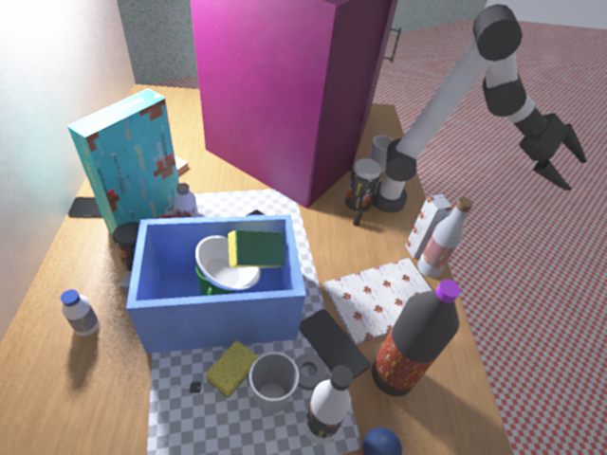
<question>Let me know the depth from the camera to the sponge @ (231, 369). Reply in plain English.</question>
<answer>The sponge @ (231, 369) lies at roughly 746 millimetres from the camera.</answer>
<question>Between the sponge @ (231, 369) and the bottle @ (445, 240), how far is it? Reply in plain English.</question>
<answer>The estimated distance from the sponge @ (231, 369) to the bottle @ (445, 240) is 524 millimetres.</answer>
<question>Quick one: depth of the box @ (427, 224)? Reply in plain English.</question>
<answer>The camera's distance to the box @ (427, 224) comes out to 933 millimetres.</answer>
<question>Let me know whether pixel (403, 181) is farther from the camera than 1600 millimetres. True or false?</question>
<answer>false</answer>
